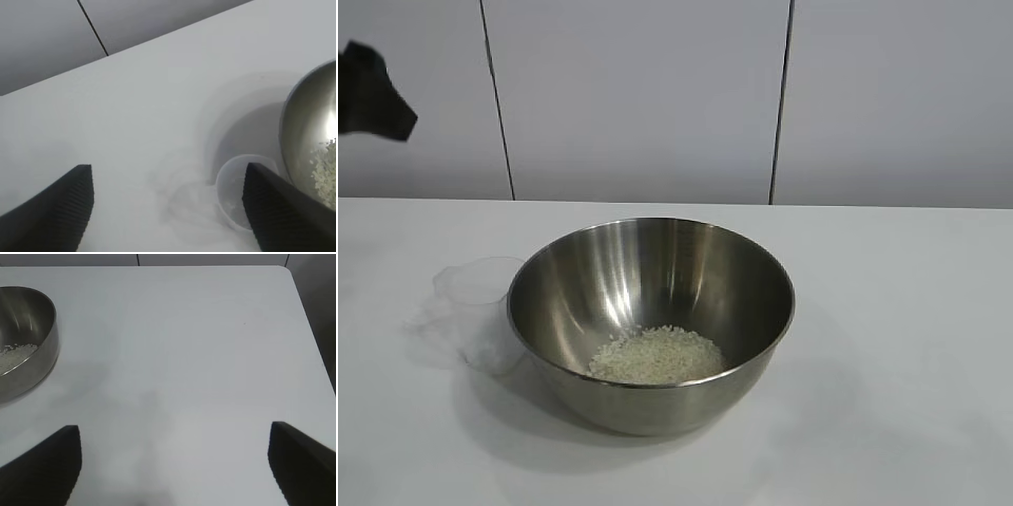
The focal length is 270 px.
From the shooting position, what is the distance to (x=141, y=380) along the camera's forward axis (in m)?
0.427

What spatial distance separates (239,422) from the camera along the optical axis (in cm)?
37.9

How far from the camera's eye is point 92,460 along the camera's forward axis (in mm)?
340

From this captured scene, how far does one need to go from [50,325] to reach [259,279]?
18.13 inches

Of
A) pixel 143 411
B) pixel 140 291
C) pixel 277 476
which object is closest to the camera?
pixel 277 476

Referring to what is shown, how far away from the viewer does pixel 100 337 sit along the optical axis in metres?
0.492

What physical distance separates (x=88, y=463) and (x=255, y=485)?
0.205 metres

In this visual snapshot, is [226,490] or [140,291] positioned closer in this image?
[226,490]

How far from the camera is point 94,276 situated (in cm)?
63.1

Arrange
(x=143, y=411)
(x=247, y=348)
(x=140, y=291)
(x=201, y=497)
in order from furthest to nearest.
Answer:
(x=140, y=291) > (x=247, y=348) > (x=143, y=411) > (x=201, y=497)

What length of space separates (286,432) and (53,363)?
1.332 ft

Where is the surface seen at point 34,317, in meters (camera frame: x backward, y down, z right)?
(-0.476, -0.100, -0.238)

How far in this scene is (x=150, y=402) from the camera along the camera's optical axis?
0.399m

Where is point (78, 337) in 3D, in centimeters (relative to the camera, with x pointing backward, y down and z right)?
(-49.0, -6.6, -16.5)

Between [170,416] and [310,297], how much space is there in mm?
583

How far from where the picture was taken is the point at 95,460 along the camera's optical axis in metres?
0.340

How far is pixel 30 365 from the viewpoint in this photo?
0.368 meters

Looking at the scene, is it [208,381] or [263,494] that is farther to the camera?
[208,381]

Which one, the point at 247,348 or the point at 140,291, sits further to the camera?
the point at 140,291

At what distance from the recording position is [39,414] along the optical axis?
383 millimetres

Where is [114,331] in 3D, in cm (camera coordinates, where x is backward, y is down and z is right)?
(-50.4, -8.0, -10.3)

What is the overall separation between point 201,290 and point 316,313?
0.387 meters

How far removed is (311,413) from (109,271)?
0.530 meters
